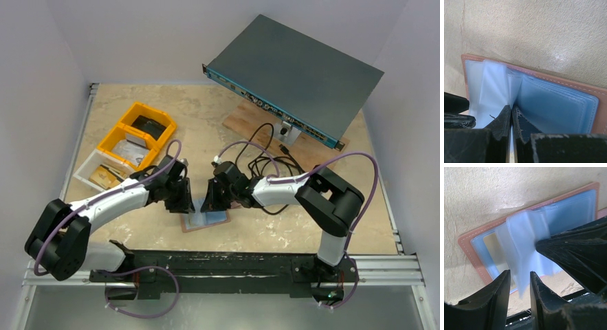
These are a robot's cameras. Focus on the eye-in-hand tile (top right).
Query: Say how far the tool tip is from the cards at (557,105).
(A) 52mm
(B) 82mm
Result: A
